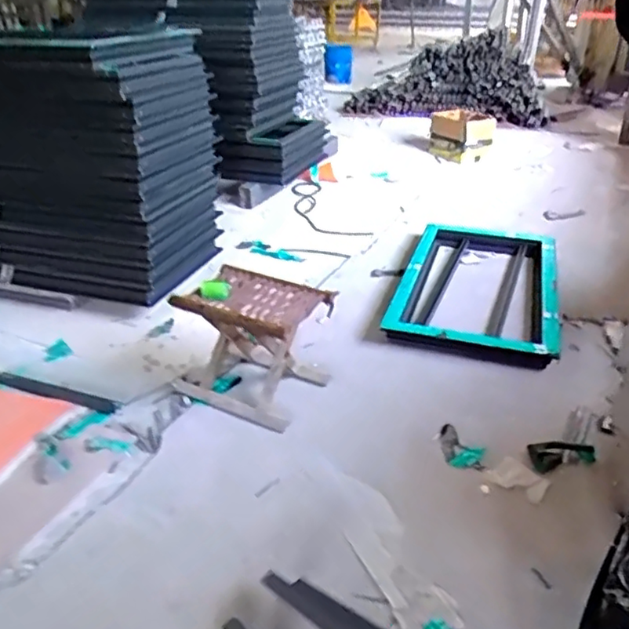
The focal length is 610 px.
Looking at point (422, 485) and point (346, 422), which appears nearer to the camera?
point (422, 485)

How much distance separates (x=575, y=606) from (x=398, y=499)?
0.377 metres

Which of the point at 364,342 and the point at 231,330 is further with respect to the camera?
the point at 364,342

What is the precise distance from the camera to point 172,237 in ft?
6.137

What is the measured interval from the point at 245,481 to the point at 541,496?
0.616 metres

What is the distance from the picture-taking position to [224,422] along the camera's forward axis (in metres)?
1.448

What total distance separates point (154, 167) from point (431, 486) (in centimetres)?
111.0

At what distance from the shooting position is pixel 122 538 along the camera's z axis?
1162mm

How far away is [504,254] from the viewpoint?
7.476ft

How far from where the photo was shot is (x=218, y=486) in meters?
1.291

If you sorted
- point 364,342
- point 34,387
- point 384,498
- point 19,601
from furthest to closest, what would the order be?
1. point 364,342
2. point 34,387
3. point 384,498
4. point 19,601

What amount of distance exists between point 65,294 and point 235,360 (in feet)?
2.086

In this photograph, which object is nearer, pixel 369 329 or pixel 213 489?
pixel 213 489

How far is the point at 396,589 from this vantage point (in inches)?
41.53

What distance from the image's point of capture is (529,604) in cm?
103.0

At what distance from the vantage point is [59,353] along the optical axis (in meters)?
1.728

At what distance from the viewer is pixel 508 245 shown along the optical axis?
2328 mm

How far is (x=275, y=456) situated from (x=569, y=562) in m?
0.625

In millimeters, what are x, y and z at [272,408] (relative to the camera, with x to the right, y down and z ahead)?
(-104, 232, 1504)

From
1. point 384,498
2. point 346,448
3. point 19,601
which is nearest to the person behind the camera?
point 19,601

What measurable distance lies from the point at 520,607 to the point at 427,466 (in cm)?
38.5

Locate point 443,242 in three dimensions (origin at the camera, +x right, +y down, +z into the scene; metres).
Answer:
(0.502, -0.279, 2.360)

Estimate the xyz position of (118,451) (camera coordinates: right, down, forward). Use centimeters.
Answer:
(-44.6, 31.1, 137.8)
